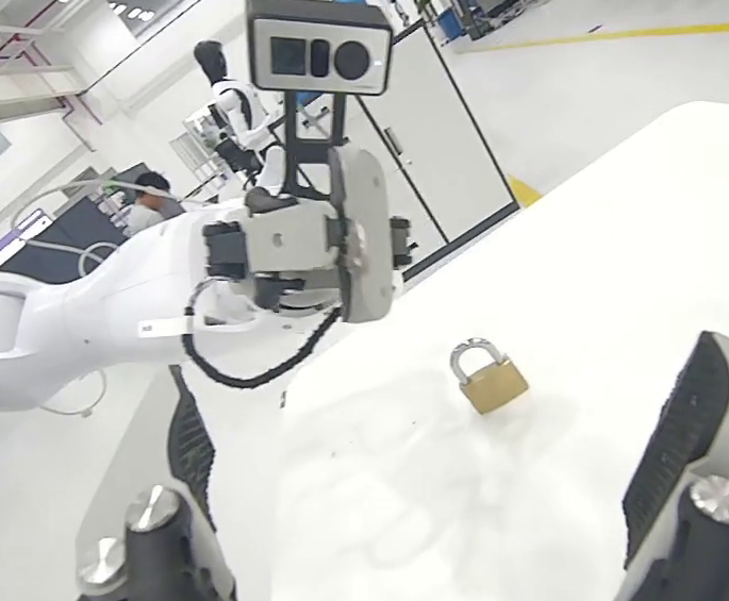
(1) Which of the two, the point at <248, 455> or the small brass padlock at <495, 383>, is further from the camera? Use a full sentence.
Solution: Of the point at <248, 455> and the small brass padlock at <495, 383>, the more remote from the camera is the point at <248, 455>.
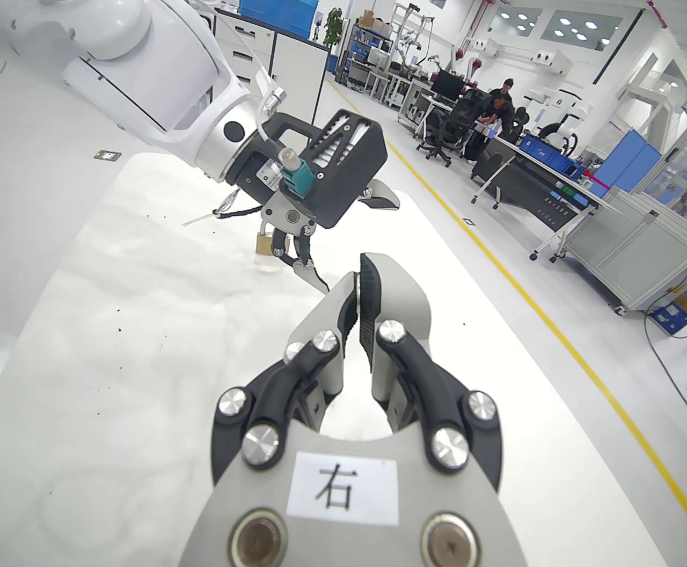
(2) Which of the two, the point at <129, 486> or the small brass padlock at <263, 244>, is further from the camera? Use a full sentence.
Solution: Of the point at <129, 486> and the small brass padlock at <263, 244>, the more remote from the camera is the small brass padlock at <263, 244>.
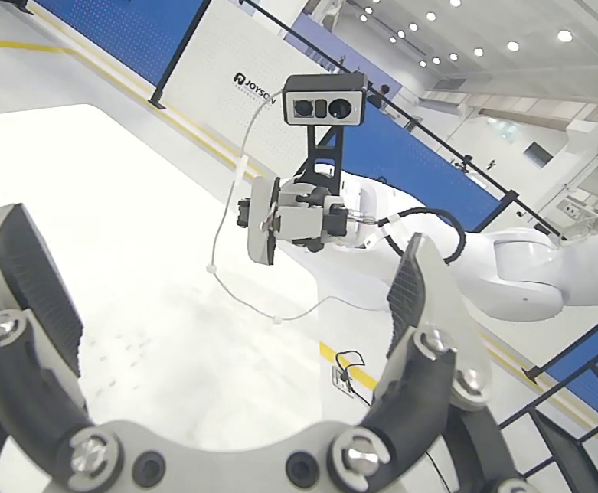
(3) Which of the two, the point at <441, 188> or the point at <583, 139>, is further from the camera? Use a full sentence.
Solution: Of the point at <441, 188> and the point at <583, 139>, the more remote from the camera is the point at <583, 139>.
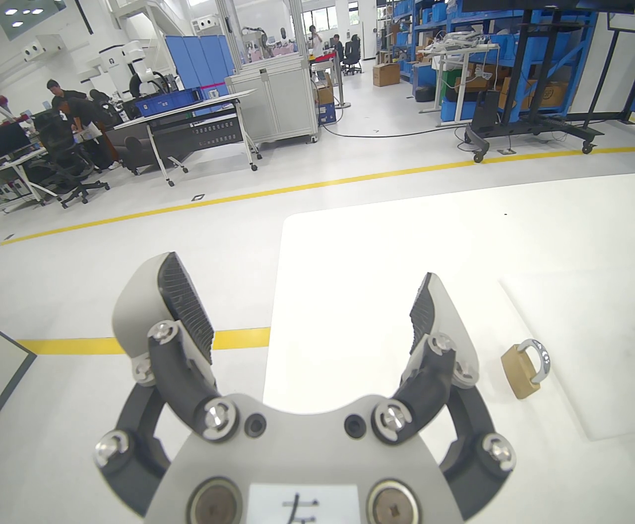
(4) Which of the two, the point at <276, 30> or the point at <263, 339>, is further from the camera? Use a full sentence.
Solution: Of the point at <276, 30> and the point at <263, 339>, the more remote from the camera is the point at <276, 30>.
